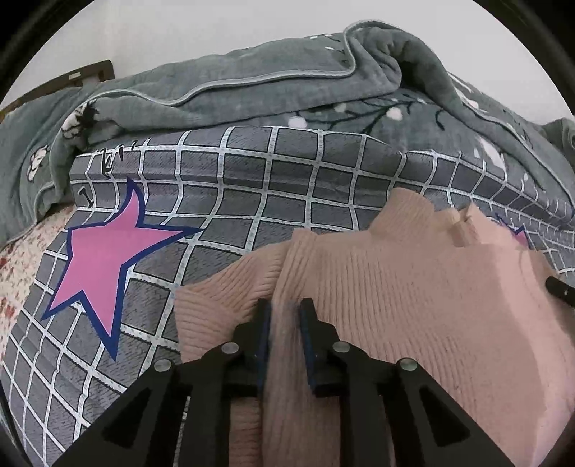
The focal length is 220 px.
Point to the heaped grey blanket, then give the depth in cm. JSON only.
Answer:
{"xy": [251, 89], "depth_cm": 19.0}

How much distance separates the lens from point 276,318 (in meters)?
0.107

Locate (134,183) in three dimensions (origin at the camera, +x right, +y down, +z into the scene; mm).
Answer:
(-158, -70, 187)

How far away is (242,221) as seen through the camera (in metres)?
0.180

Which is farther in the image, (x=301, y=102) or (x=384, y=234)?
(x=301, y=102)

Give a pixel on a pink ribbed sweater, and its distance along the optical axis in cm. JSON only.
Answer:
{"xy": [413, 287], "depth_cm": 11.8}

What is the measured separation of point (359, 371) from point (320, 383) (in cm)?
1.4

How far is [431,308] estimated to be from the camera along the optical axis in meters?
0.106

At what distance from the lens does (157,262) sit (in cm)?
14.3

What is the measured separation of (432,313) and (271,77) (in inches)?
10.24

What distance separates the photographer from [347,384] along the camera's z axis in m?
0.060

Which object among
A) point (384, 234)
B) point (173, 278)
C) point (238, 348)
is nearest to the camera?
point (238, 348)

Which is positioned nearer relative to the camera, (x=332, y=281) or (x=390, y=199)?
(x=332, y=281)

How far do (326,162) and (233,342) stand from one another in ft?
0.548

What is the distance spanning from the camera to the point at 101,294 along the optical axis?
124mm

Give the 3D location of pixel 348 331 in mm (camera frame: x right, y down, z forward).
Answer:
(33, 41, 103)

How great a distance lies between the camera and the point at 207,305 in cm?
10.9

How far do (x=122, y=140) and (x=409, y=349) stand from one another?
319 millimetres

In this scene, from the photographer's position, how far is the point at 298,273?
12.6 centimetres
